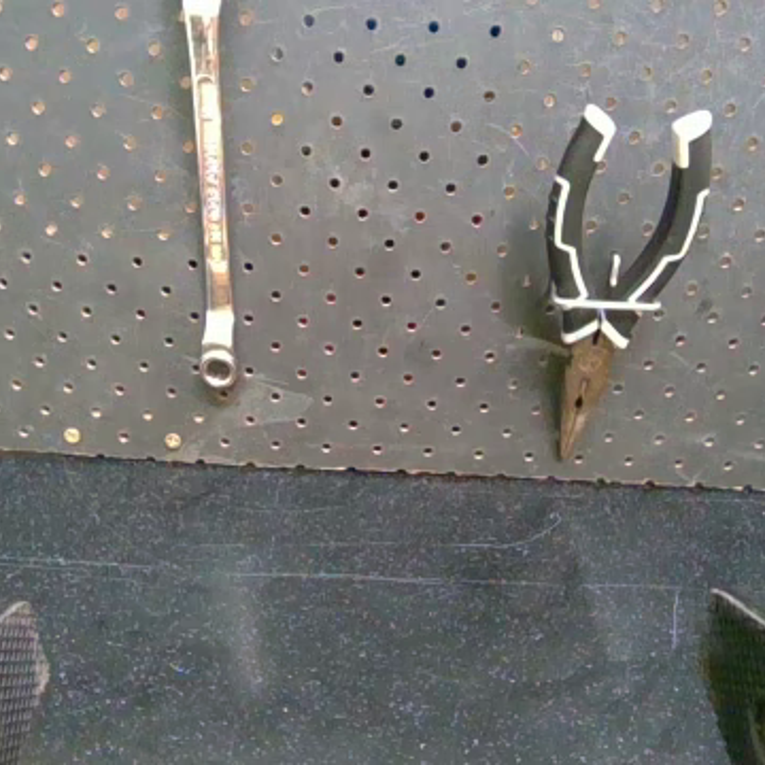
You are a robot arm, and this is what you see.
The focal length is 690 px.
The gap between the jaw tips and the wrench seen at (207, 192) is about 9.8 in.
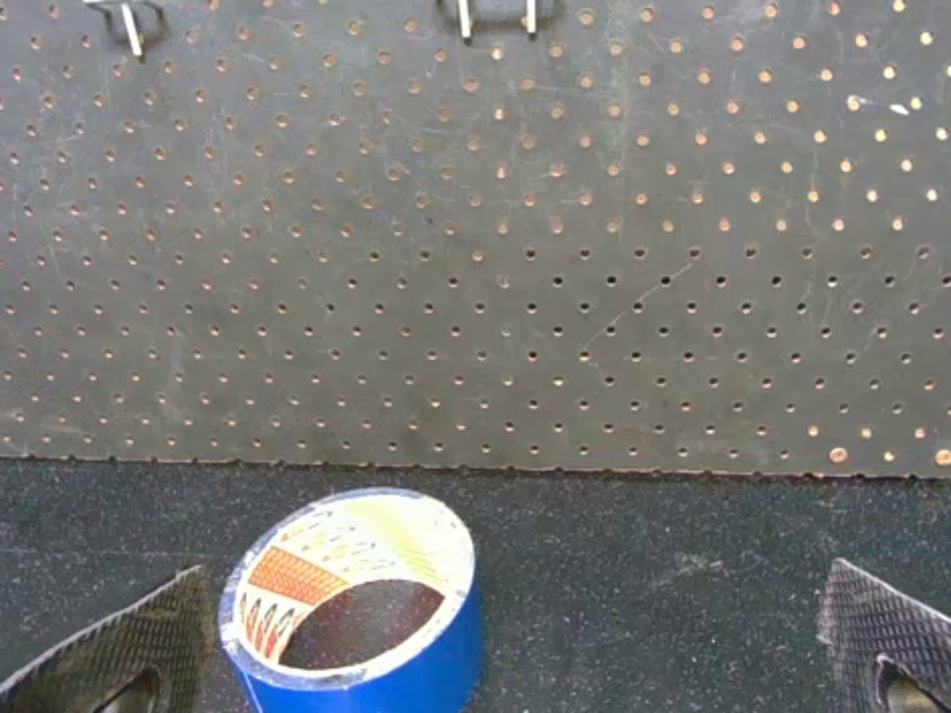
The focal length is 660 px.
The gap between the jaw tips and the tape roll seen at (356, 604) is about 8.5 in.
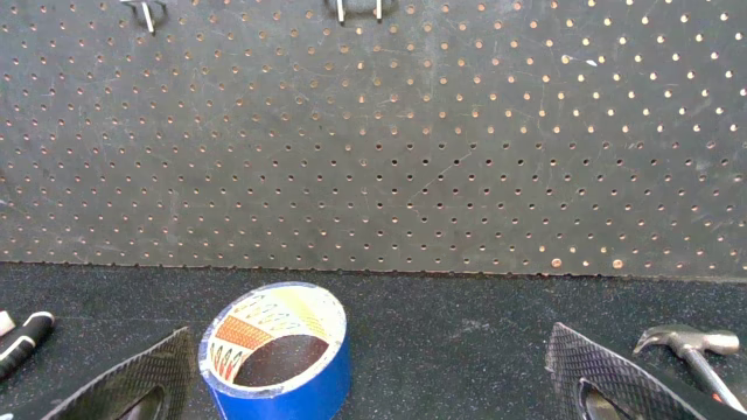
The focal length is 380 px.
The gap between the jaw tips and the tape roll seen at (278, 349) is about 8.5 in.
